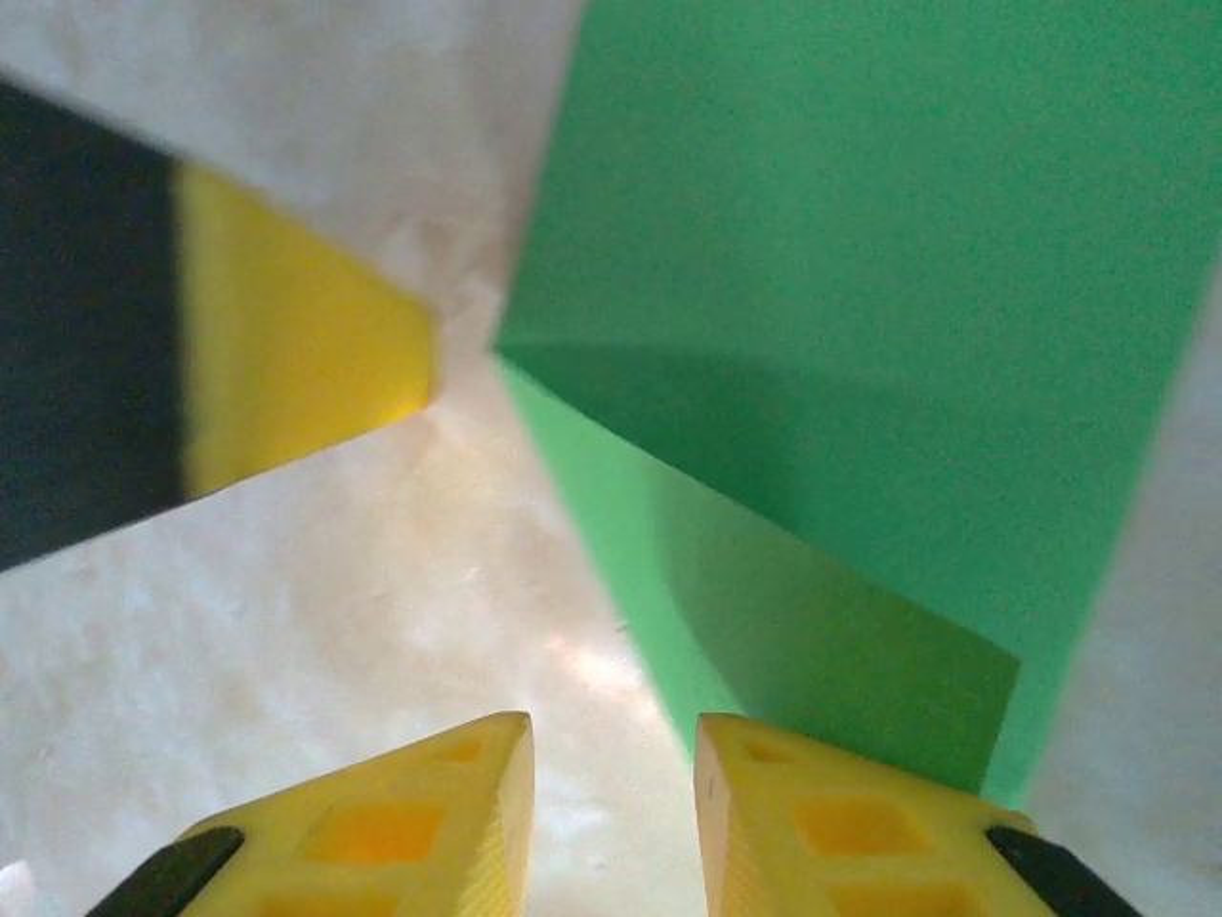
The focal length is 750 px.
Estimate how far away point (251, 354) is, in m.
0.082
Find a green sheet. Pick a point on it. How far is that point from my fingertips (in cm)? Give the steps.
Where the fingertips would meet: at (616, 750), depth ≈ 9.3 cm
Green sheet: at (867, 262), depth ≈ 10.9 cm
Forward = object depth - fingertip depth = 10.9 - 9.3 = 1.6 cm
Right of the fingertips ≈ 3.7 cm
Down from the fingertips ≈ -6.5 cm
Total distance = √(forward² + right² + down²) = √(1.6² + 3.7² + (-6.5)²) = 7.6 cm
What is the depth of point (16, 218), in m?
0.070
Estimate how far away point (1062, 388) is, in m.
0.098
